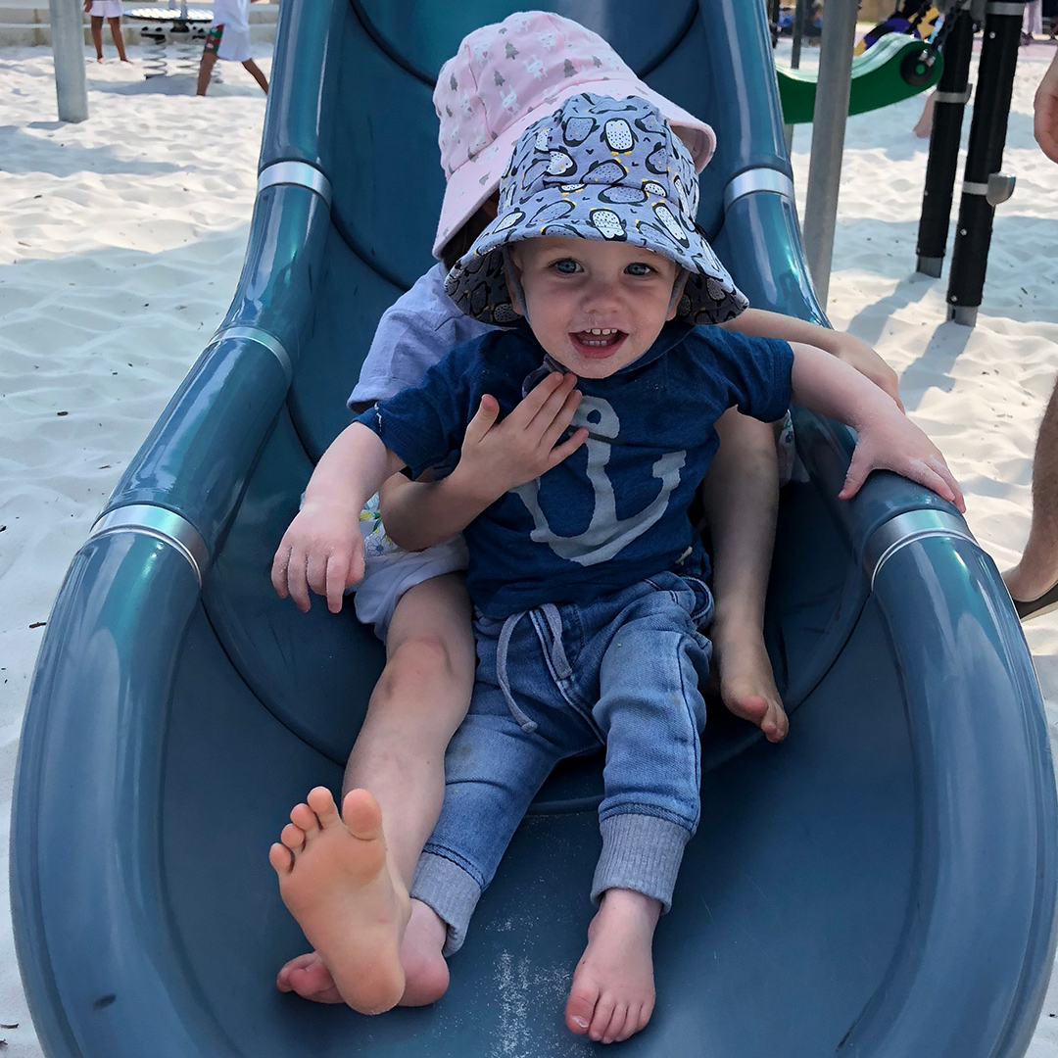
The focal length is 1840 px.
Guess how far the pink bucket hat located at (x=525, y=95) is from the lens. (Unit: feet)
5.7
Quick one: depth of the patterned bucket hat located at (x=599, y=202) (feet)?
4.7
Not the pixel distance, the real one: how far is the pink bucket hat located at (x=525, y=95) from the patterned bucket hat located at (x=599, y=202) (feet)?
1.1
